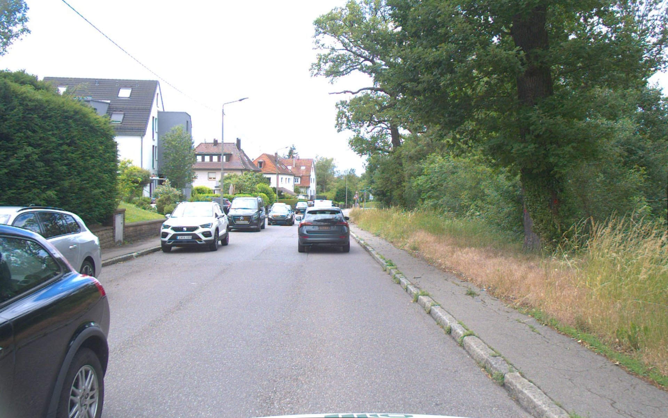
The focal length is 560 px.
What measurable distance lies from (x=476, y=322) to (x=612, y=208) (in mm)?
12214

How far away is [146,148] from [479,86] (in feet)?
152

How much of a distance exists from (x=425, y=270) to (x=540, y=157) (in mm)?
3689

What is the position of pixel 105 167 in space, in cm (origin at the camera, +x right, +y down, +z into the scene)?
(-744, -116, 1786)

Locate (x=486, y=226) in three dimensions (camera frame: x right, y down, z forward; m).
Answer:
(5.56, 0.75, 21.31)

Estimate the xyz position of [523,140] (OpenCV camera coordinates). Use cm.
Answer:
(479, -161, 1463)

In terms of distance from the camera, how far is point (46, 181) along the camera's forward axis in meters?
14.1

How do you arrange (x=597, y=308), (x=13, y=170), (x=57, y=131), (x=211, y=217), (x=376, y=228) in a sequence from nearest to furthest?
(x=597, y=308)
(x=13, y=170)
(x=57, y=131)
(x=211, y=217)
(x=376, y=228)

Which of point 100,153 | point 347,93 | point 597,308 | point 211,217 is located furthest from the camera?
point 347,93

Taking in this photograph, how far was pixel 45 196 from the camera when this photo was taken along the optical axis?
14.0 meters

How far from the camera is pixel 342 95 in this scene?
4730cm

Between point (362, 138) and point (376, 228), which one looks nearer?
point (376, 228)

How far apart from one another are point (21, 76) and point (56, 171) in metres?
4.21

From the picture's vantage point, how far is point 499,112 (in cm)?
1625

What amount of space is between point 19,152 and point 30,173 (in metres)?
0.56

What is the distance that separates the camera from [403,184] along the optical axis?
48044 millimetres

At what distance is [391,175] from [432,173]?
15.0m

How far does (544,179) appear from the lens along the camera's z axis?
14.4 metres

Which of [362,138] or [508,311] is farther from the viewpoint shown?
[362,138]

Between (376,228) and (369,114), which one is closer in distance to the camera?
(376,228)

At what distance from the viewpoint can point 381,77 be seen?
598 inches

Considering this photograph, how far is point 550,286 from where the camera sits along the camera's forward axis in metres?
8.67

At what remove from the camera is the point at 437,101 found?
14.4 metres
